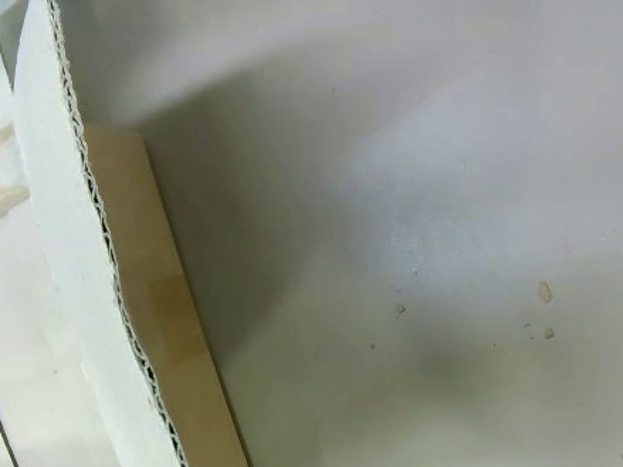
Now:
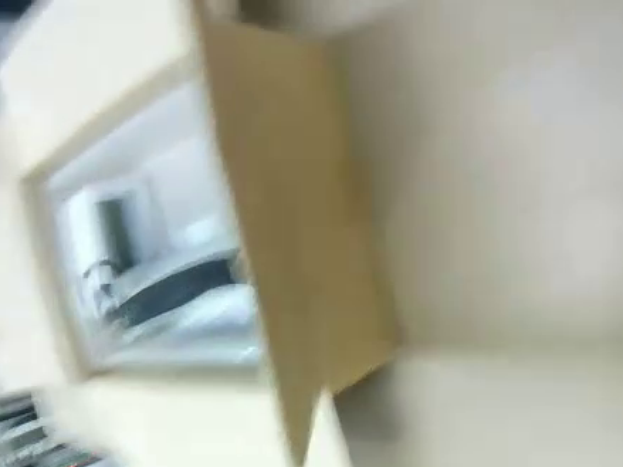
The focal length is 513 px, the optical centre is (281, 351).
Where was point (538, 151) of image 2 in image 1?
[413, 237]
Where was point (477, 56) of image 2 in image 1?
[325, 125]
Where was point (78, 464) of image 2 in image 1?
out of view
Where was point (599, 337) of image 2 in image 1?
[509, 440]
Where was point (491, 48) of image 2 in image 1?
[343, 114]
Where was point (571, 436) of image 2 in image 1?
out of view
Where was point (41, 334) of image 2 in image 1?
out of view
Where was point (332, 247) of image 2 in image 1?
[170, 400]
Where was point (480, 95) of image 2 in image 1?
[332, 176]
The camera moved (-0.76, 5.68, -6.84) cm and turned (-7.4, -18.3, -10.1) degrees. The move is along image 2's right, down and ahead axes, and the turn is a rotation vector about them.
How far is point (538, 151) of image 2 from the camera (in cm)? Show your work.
In image 1: (413, 237)
Lens distortion: too large to triangulate
Depth by eye ≈ 27.8 cm
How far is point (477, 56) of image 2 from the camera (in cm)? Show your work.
In image 1: (325, 125)
Lens distortion: too large to triangulate
Depth by eye ≈ 27.9 cm
